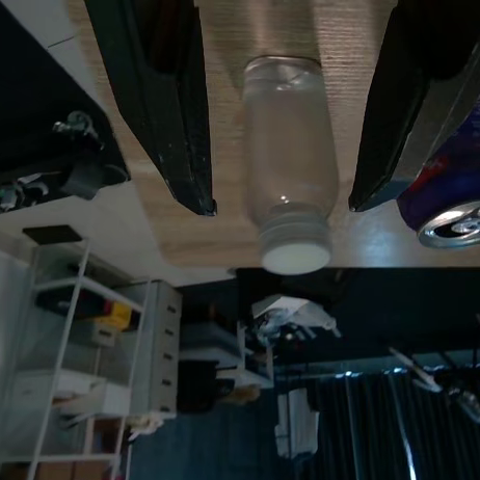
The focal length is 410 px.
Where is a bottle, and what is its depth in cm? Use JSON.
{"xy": [287, 156], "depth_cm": 16.8}
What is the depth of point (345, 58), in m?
0.22
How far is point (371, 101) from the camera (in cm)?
9.3
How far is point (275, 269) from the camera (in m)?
0.16
